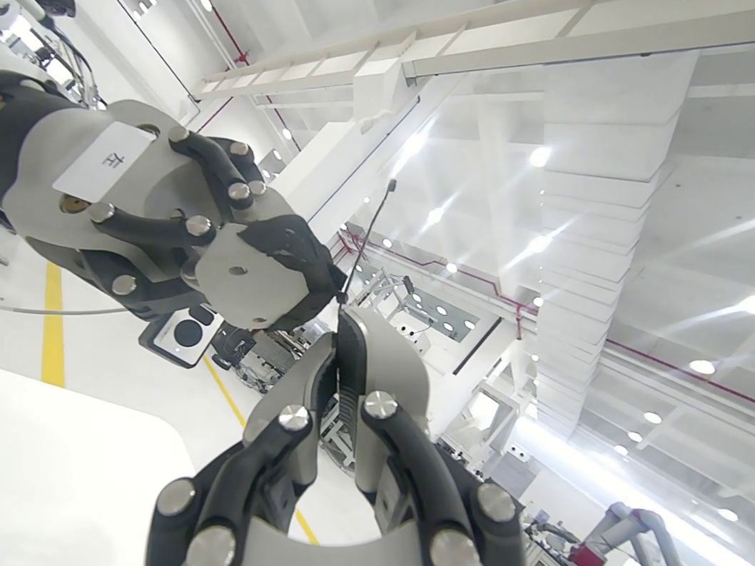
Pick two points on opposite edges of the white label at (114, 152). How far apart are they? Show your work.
Real size ≈ 3.8 cm
Opposite edges: (72, 196), (137, 128)
Size in pixels = √((137 - 72)² + (196 - 128)²) = 94 px
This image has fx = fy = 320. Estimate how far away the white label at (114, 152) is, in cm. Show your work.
Distance from the camera = focal length × real size / size in pixels = 320 × 3.8 / 94 = 12.9 cm
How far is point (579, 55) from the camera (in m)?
2.365
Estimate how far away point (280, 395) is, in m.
0.094
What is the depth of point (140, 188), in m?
0.120
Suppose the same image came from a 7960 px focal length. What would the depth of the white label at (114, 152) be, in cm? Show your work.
Distance from the camera = focal length × real size / size in pixels = 7960 × 3.8 / 94 = 321.8 cm
